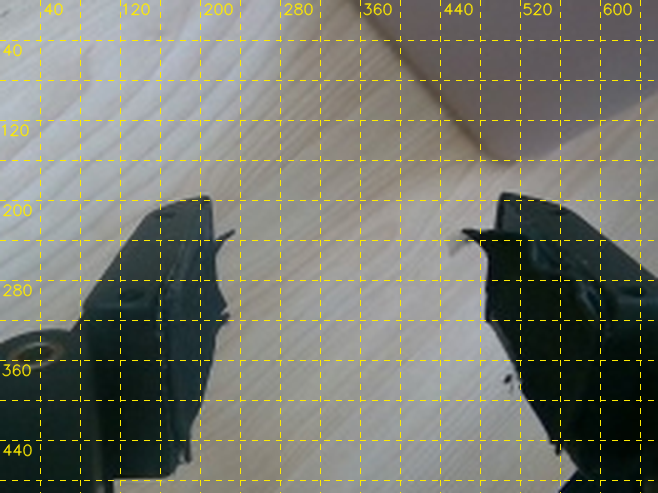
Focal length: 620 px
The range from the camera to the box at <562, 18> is 19 centimeters.
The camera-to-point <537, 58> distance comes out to 21 centimeters.
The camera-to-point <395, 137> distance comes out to 26 centimeters.
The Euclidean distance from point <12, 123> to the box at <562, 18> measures 19 centimeters.
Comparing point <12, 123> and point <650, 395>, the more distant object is point <12, 123>.
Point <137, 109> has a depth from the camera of 24 centimeters.
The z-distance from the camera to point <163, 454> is 8 centimeters.
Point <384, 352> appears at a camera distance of 24 centimeters.
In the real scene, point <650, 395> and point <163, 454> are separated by 7 centimeters, point to point.
